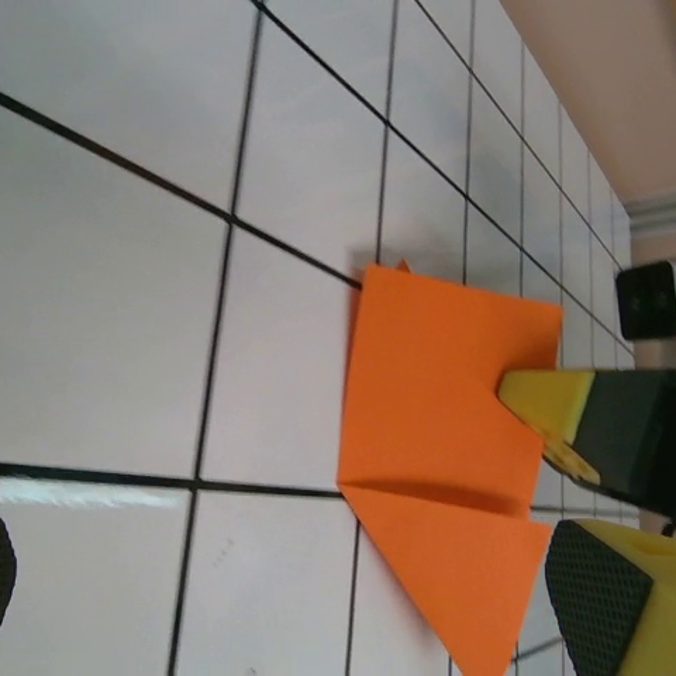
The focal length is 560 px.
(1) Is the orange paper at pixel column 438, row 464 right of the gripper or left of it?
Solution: right
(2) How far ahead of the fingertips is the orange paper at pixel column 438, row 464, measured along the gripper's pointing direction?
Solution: roughly 5.6 in
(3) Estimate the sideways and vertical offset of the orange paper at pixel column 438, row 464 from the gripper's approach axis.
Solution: right by 3.0 in; down by 3.9 in
